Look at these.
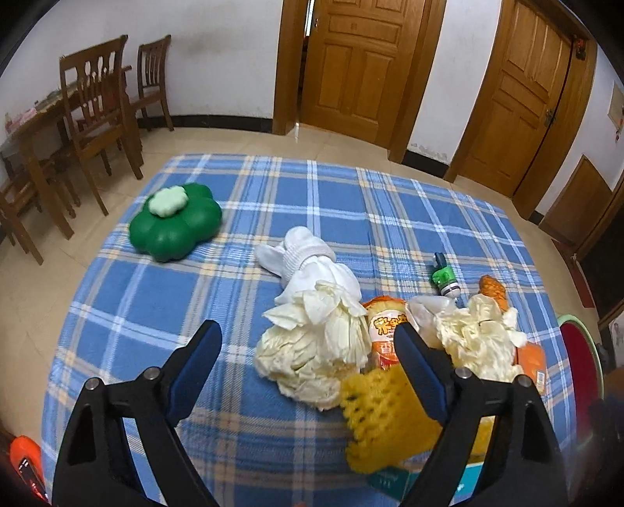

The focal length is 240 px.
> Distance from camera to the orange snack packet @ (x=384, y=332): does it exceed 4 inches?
Yes.
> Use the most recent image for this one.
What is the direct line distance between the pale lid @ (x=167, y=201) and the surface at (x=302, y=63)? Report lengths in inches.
Approximately 76.9 inches.
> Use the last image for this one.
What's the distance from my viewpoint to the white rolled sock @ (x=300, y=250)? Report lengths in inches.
Approximately 6.2 inches.
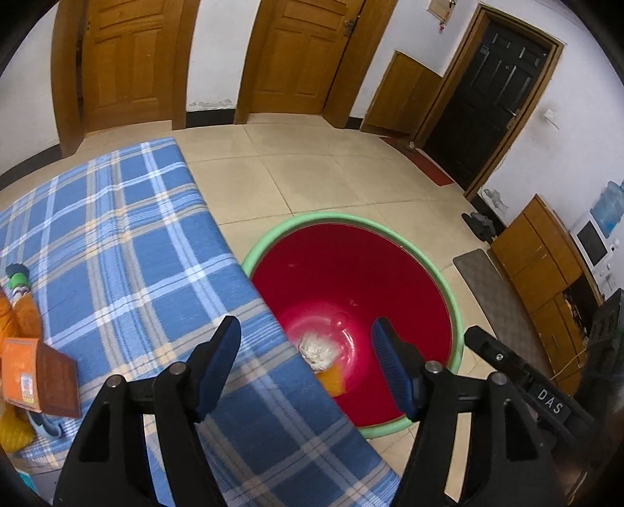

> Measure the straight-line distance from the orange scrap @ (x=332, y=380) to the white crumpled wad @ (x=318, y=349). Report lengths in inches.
Approximately 2.5 inches.
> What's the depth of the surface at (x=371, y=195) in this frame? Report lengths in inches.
Approximately 53.1 inches.
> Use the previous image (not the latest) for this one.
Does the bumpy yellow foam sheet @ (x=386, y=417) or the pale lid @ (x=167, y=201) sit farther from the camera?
The pale lid.
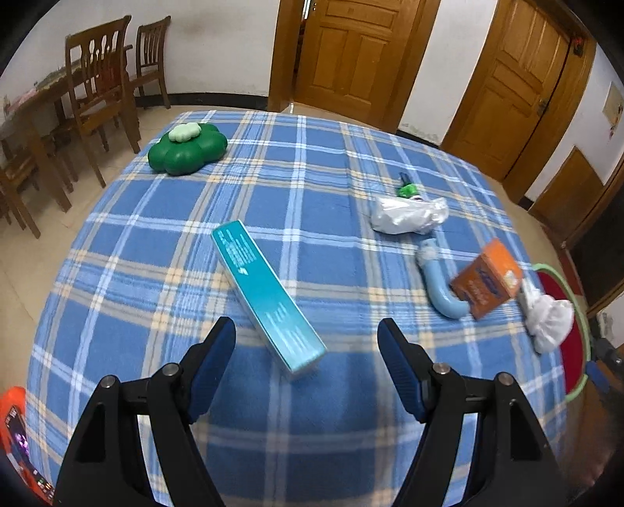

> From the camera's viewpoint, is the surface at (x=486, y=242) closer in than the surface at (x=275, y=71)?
Yes.
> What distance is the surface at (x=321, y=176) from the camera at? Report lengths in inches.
Approximately 9.8 inches.
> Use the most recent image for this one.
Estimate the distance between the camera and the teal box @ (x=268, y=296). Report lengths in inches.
Approximately 4.6 inches.
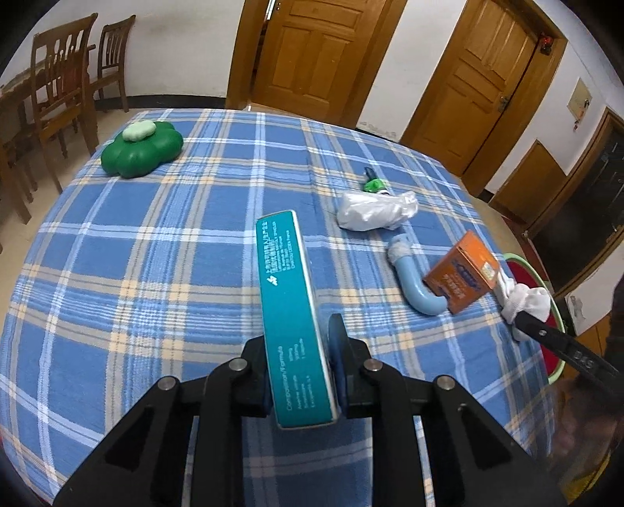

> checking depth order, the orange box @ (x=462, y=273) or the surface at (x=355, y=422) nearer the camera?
The surface at (x=355, y=422).
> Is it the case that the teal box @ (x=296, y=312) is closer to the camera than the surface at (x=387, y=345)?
Yes.
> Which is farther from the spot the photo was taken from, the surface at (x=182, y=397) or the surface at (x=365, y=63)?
The surface at (x=365, y=63).
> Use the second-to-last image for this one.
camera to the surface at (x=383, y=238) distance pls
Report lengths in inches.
Approximately 8.2 inches.
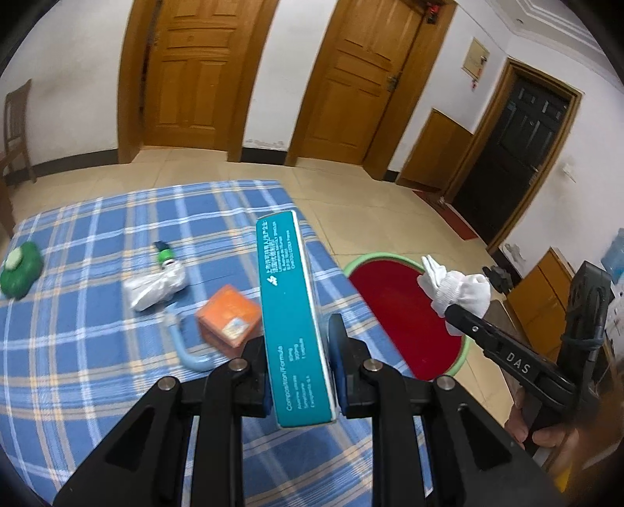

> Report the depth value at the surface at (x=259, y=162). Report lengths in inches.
Approximately 68.1 inches.
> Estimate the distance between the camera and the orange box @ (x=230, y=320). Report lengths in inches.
Approximately 7.1 inches.
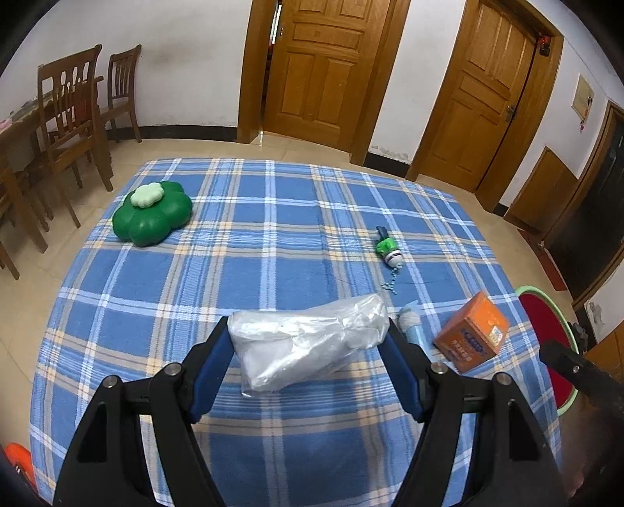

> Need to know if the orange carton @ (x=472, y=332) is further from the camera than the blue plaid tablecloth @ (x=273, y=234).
No.
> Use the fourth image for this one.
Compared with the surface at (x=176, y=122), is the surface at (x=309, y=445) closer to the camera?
Yes.
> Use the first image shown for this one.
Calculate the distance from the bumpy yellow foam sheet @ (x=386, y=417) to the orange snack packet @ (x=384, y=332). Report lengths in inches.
Approximately 2.6 inches.
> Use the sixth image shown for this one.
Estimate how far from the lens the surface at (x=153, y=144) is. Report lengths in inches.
Approximately 60.6 inches.
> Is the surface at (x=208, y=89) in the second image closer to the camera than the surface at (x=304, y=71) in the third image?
Yes.
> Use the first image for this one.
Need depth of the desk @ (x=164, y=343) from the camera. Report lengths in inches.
Approximately 5.6 inches.
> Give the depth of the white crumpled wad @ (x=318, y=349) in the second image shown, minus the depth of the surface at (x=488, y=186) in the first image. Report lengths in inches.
-48.0 inches.
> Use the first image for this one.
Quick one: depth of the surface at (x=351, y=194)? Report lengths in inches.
Approximately 10.8 inches.
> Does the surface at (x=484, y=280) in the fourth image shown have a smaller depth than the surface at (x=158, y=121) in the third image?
Yes.
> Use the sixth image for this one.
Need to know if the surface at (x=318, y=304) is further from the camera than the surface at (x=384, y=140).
No.
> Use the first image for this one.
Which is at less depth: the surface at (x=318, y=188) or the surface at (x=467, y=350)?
The surface at (x=467, y=350).
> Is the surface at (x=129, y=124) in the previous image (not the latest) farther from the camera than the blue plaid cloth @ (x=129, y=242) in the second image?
Yes.
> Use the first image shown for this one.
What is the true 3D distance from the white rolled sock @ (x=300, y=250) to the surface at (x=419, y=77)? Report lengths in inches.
Approximately 63.0 inches.
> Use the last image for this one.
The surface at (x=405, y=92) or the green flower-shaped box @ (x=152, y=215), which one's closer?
The green flower-shaped box @ (x=152, y=215).
